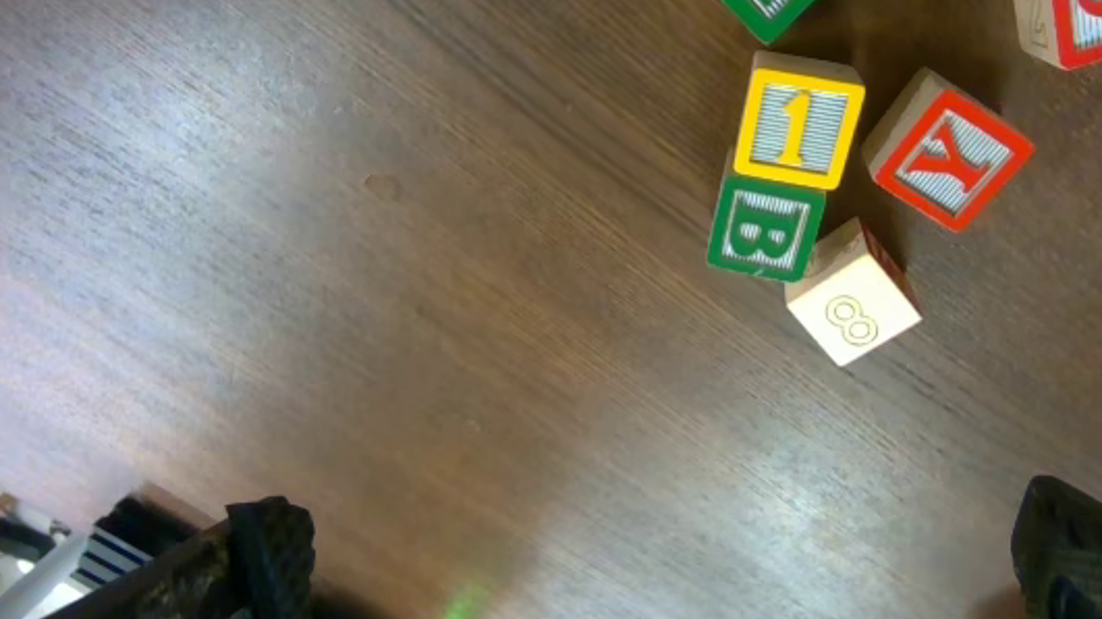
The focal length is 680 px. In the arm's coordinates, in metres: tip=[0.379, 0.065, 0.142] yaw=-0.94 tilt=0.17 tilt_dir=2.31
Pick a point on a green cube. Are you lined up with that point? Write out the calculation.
Green cube: at (768, 212)
Going straight down, the gripper lands at: (706, 222)
Gap right in the image: about 0.019 m
Gap up in the image: about 0.005 m
Image right, in the arm's axes = (cos(yaw), sin(yaw)) = (cos(-0.94), sin(-0.94)) = (0.590, -0.808)
Image up, in the arm's axes = (-sin(yaw), cos(yaw)) = (0.808, 0.590)
Move = gap right * image right + gap up * image up = 0.019 * (0.590, -0.808) + 0.005 * (0.808, 0.590) = (0.015, -0.012) m
Target = tip + move = (0.379, 0.065) + (0.015, -0.012) = (0.394, 0.053) m
Distance to move = sqrt(0.015^2 + (-0.012)^2) = 0.019 m
Lined up (within 0.02 m)? 0.019 < 0.02, so yes
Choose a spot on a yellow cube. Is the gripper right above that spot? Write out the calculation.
Yellow cube: at (804, 92)
Going straight down, the gripper lands at: (706, 222)
Gap right in the image: about 0.024 m
Gap up in the image: about 0.040 m
Image right, in the arm's axes = (cos(yaw), sin(yaw)) = (cos(-0.94), sin(-0.94)) = (0.590, -0.808)
Image up, in the arm's axes = (-sin(yaw), cos(yaw)) = (0.808, 0.590)
Move = gap right * image right + gap up * image up = 0.024 * (0.590, -0.808) + 0.040 * (0.808, 0.590) = (0.046, 0.004) m
Target = tip + move = (0.379, 0.065) + (0.046, 0.004) = (0.425, 0.069) m
Distance to move = sqrt(0.046^2 + 0.004^2) = 0.046 m
Lined up (within 0.02 m)? 0.046 >= 0.02, so no
